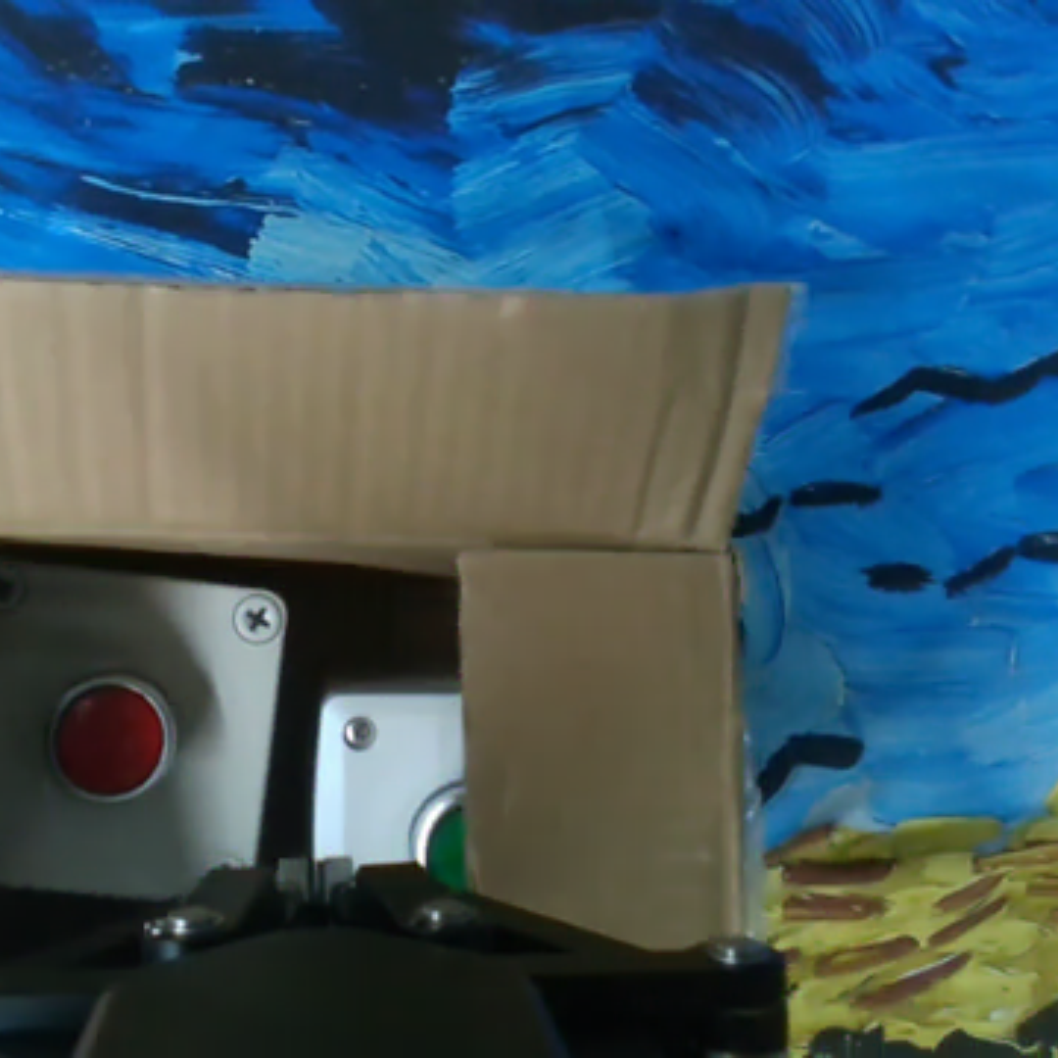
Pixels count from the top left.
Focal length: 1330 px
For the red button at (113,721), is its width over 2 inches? No
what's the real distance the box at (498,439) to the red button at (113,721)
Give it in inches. 4.4
